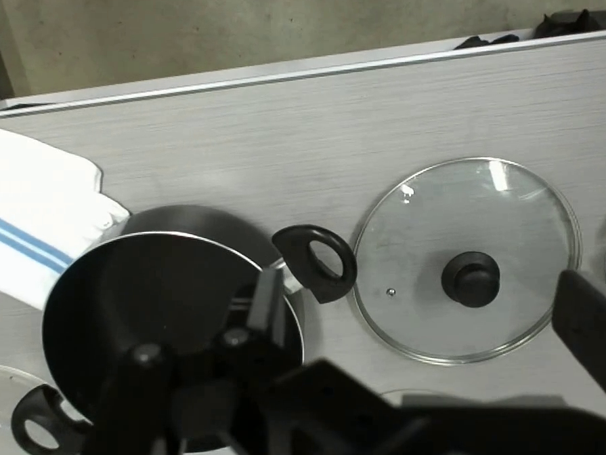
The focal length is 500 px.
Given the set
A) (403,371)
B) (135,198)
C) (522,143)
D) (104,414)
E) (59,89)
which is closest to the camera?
(104,414)

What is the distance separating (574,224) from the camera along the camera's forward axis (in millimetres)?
521

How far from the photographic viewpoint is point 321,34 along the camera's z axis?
1309 millimetres

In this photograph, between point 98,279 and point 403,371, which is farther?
point 403,371

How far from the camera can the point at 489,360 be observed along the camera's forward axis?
0.59 metres

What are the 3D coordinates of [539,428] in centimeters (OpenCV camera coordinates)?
(4.4, 3.7, 8.9)

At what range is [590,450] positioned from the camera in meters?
0.08

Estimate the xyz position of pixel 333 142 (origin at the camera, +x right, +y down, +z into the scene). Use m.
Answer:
(0.031, -0.087, 0.504)

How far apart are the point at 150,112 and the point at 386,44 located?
96.6 cm

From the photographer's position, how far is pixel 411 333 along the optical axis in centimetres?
57.7

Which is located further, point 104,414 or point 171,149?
point 171,149

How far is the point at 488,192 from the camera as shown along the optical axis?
0.51 m

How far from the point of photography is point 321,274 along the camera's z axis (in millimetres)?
441

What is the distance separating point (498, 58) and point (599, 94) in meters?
0.11

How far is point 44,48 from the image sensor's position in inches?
53.28

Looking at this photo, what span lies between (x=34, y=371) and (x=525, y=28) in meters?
1.31

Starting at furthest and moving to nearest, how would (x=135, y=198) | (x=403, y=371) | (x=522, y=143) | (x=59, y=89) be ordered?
(x=59, y=89) > (x=403, y=371) > (x=135, y=198) > (x=522, y=143)

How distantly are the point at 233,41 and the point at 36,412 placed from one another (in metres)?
1.06

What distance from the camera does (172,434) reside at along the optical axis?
3.93 inches

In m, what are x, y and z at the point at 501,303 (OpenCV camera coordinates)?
(0.228, 0.087, 0.560)

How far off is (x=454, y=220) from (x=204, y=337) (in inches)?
12.51

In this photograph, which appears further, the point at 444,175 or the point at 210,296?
the point at 210,296

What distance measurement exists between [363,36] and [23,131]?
995 mm
